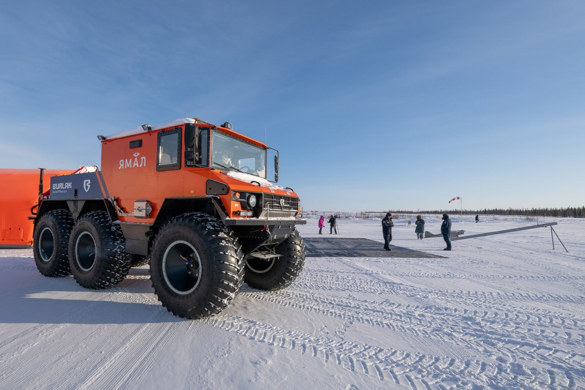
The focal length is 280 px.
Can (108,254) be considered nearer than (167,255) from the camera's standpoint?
No

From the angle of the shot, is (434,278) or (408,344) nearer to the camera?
(408,344)

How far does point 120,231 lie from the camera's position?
17.0ft

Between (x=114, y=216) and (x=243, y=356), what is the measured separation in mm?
3825

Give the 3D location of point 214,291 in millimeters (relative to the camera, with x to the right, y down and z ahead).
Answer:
(-972, 1208, 3547)

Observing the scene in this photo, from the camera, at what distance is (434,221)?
141 feet

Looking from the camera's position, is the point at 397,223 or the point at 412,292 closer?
the point at 412,292

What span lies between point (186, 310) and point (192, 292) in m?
0.23

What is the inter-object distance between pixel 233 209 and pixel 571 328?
4600 millimetres

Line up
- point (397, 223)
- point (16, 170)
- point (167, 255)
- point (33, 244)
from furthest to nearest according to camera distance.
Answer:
point (397, 223) > point (16, 170) > point (33, 244) > point (167, 255)

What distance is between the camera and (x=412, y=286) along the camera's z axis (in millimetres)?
5672

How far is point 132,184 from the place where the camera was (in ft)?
16.2

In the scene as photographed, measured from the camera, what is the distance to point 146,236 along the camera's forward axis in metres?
4.59

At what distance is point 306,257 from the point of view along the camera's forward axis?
30.8 ft

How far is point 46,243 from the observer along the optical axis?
6582 mm

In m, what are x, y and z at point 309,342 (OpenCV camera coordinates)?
(0.19, 1.60, 3.08)

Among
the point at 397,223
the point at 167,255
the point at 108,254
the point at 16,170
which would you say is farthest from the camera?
the point at 397,223

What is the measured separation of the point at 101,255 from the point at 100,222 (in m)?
0.61

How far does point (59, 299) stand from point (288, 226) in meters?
3.81

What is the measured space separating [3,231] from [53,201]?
653cm

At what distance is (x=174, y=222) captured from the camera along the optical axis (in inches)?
159

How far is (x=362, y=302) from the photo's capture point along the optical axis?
14.9 ft

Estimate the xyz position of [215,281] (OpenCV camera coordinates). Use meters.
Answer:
(-0.96, 1.08, 3.54)
